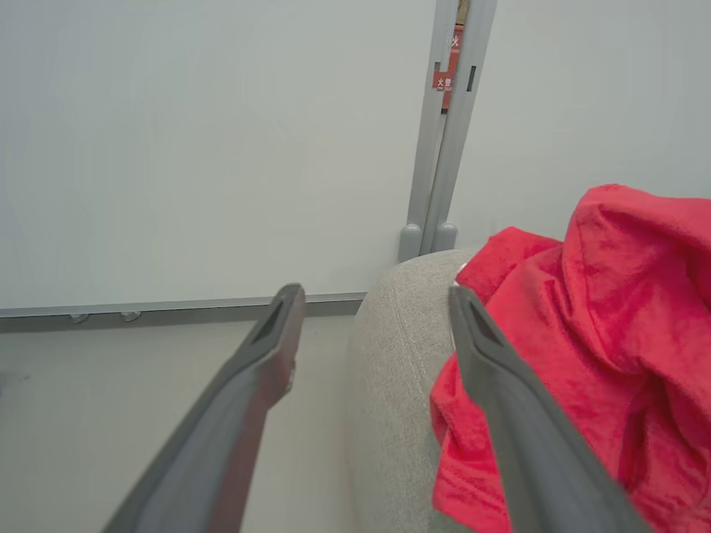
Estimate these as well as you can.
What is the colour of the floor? Light grey
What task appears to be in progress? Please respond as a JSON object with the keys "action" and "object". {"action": "picking up or placing", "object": "red cloth"}
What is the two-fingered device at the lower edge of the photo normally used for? Grasping and holding objects
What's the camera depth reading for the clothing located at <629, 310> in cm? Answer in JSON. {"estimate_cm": 17.5}
